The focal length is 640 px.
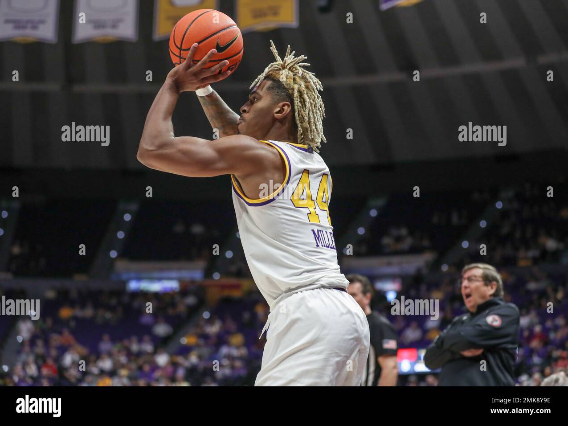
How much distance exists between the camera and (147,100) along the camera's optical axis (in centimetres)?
1862

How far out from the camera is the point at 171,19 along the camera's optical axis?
34.9 feet

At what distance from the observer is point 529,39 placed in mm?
16053

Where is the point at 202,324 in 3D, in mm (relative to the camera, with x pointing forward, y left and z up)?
(18451, 2351, -3236)

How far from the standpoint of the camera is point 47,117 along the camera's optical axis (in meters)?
18.8

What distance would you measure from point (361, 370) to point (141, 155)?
1.37 meters

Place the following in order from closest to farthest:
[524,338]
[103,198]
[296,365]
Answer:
[296,365]
[524,338]
[103,198]

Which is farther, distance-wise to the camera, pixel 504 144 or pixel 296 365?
pixel 504 144

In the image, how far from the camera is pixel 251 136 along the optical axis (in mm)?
3178

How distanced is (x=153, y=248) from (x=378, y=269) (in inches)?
285

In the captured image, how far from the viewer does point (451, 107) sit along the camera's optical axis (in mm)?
17661

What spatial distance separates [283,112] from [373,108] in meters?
15.7

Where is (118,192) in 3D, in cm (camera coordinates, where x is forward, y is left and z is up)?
(2049, 534, 67)

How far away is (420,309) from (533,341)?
3137 millimetres

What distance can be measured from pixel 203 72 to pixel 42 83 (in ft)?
55.1

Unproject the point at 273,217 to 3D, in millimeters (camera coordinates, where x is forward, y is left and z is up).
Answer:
(2867, 48, -19)

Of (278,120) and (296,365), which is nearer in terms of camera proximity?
(296,365)

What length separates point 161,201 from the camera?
21.1 meters

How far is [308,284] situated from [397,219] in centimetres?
1797

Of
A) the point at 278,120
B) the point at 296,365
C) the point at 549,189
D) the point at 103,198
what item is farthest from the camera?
the point at 103,198

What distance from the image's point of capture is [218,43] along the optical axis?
329cm

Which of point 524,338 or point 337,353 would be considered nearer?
point 337,353

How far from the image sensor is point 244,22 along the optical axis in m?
10.6
